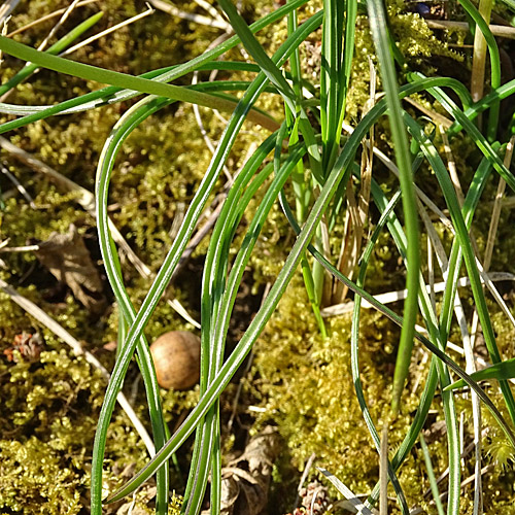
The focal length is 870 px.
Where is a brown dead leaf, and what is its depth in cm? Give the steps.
Location: (73, 267)
Edge pixels: (50, 234), (102, 309)
Apparent size = sqrt((102 - 50)^2 + (309 - 234)^2) = 91 px
Physical size: about 2.9 cm
Depth = focal length * physical size / apparent size = 870 * 2.9 / 91 = 27.7 cm
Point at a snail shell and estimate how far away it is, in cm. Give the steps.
Location: (176, 359)
Edge pixels: (175, 331), (178, 388)
Apparent size = sqrt((178 - 175)^2 + (388 - 331)^2) = 57 px
Physical size: about 1.7 cm
Depth = focal length * physical size / apparent size = 870 * 1.7 / 57 = 25.9 cm
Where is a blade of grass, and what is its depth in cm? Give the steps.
Location: (174, 258)
Edge pixels: (92, 509), (318, 14)
Apparent size = sqrt((318 - 92)^2 + (509 - 14)^2) = 544 px
Physical size: about 12.4 cm
Depth = focal length * physical size / apparent size = 870 * 12.4 / 544 = 19.8 cm
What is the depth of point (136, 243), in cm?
28.2
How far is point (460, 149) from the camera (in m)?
0.256
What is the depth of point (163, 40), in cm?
29.6
